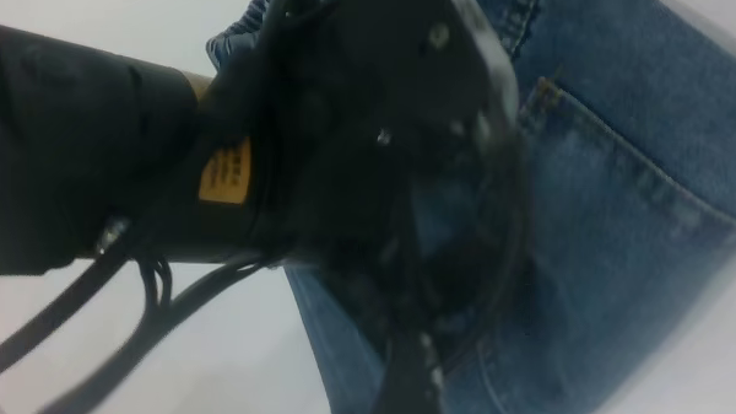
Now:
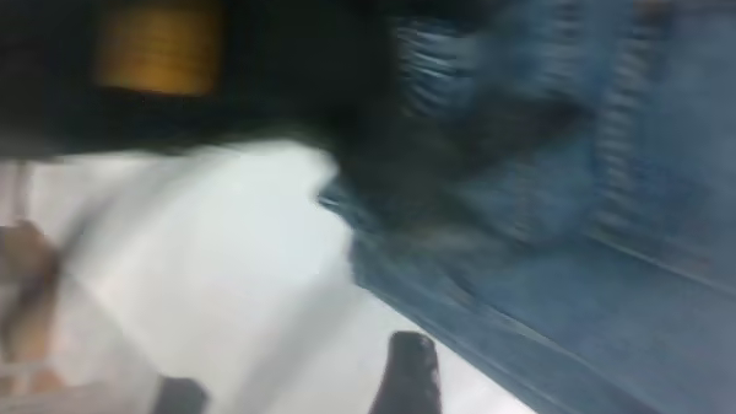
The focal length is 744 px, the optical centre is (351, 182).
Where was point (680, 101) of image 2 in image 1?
[581, 151]
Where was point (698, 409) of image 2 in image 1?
out of view
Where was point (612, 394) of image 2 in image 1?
out of view
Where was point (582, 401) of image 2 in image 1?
out of view
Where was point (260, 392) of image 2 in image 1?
out of view
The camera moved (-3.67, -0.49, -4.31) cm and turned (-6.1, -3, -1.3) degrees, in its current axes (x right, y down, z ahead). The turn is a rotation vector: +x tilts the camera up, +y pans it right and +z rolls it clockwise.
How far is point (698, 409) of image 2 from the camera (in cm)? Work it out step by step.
In image 1: out of view, so can't triangulate
Estimated depth ≈ 32.0 cm
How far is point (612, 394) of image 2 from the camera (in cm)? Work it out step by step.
In image 1: out of view, so can't triangulate
Estimated depth ≈ 35.4 cm
